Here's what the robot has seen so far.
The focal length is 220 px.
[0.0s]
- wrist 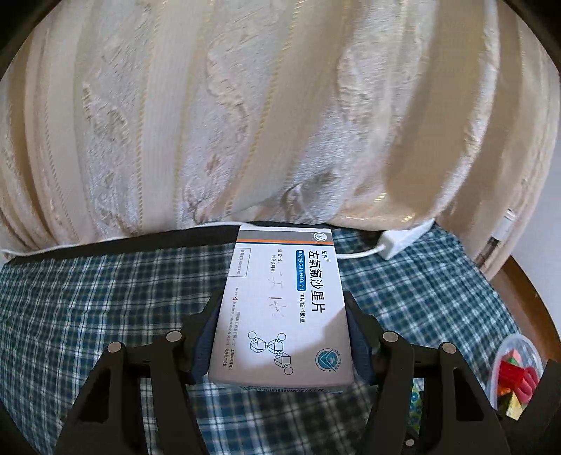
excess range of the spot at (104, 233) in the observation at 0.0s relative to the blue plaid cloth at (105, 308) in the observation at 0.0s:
8.4 centimetres
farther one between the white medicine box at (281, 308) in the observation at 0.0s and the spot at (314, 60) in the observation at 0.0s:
the spot at (314, 60) in the observation at 0.0s
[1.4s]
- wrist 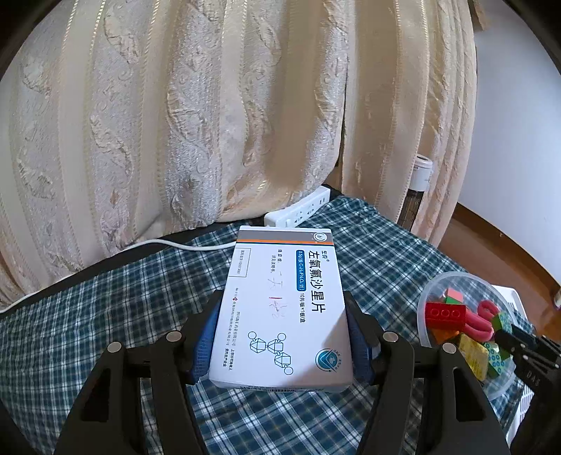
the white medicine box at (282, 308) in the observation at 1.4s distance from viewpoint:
10.1 centimetres
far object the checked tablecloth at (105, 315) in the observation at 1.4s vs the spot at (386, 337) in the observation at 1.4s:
the checked tablecloth at (105, 315) in the observation at 1.4s
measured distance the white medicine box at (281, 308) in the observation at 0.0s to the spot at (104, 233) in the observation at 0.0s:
38.2 centimetres
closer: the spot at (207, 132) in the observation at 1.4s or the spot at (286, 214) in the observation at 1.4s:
the spot at (207, 132) in the observation at 1.4s
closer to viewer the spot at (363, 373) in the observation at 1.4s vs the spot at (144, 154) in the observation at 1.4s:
the spot at (363, 373) in the observation at 1.4s
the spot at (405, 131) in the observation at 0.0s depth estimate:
30.7 centimetres
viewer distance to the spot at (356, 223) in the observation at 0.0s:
35.7 centimetres
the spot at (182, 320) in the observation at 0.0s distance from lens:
22.8 centimetres
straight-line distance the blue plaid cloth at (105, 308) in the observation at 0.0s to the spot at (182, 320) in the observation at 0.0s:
12.6 centimetres
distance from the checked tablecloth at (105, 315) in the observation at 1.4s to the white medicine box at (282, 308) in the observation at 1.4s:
32.4 centimetres
